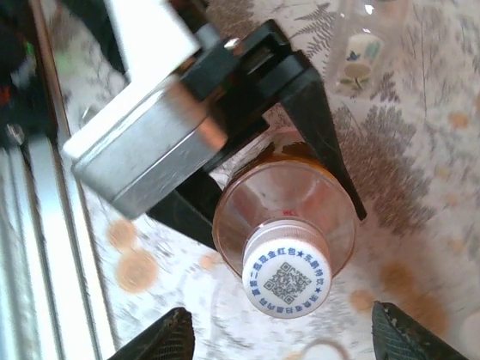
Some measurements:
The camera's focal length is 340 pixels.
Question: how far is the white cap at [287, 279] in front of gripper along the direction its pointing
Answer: 1.5 cm.

